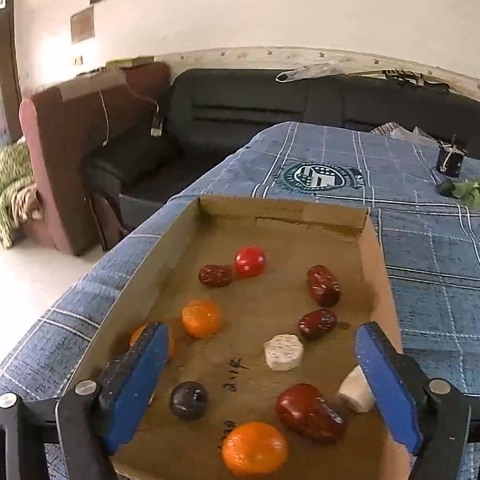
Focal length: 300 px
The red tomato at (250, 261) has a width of 1.2 in.
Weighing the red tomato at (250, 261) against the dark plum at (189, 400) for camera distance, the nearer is the dark plum.
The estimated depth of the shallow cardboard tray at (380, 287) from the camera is 9.7 in.
